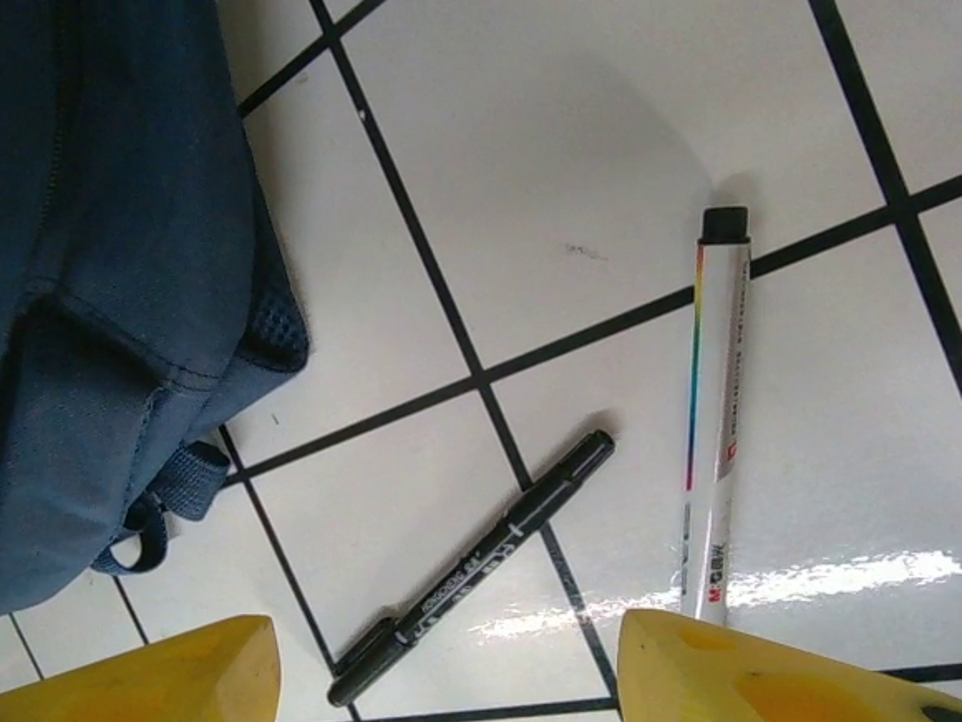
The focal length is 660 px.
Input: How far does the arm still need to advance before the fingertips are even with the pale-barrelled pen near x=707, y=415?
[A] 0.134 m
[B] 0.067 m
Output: B
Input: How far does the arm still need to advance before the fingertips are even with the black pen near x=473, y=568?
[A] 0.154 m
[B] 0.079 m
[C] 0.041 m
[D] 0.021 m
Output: B
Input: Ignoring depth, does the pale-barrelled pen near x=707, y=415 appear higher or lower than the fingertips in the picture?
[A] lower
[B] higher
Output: B
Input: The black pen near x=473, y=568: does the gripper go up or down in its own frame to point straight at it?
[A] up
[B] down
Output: B
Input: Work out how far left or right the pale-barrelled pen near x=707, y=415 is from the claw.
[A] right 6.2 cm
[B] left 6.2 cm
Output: A
